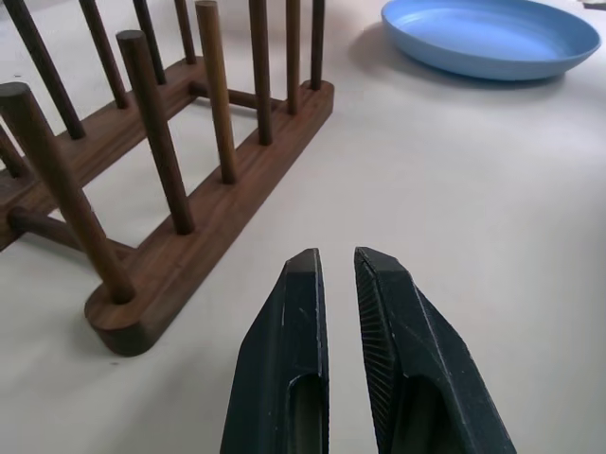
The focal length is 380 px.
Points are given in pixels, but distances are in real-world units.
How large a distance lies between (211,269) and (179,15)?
0.651 ft

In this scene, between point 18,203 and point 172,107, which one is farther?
point 172,107

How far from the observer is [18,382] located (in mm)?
136

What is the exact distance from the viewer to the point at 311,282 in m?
0.08

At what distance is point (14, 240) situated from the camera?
0.18m

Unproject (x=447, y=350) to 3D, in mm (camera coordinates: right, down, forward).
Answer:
(25, 21, 65)

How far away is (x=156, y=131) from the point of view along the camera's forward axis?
0.13 metres

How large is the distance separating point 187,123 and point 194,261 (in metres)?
0.14

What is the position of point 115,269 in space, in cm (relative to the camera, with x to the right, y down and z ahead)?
(-6.3, 1.4, 12.6)

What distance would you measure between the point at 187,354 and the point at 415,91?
26.5 cm

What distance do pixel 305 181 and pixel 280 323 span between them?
161 millimetres

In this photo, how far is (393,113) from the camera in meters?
0.28

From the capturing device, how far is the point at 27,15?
175mm

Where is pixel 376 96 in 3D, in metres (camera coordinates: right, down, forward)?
(0.058, -0.104, 0.295)

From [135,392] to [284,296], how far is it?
95mm

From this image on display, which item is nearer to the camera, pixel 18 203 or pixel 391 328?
pixel 391 328

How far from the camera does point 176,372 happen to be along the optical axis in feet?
0.46

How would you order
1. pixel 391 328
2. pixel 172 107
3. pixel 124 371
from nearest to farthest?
pixel 391 328, pixel 124 371, pixel 172 107

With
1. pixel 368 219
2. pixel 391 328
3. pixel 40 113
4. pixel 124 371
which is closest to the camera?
pixel 391 328

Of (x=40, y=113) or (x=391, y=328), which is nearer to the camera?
(x=391, y=328)

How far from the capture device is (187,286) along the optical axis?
15.6cm

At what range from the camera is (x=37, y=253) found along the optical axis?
0.18 metres

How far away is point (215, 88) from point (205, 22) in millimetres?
24
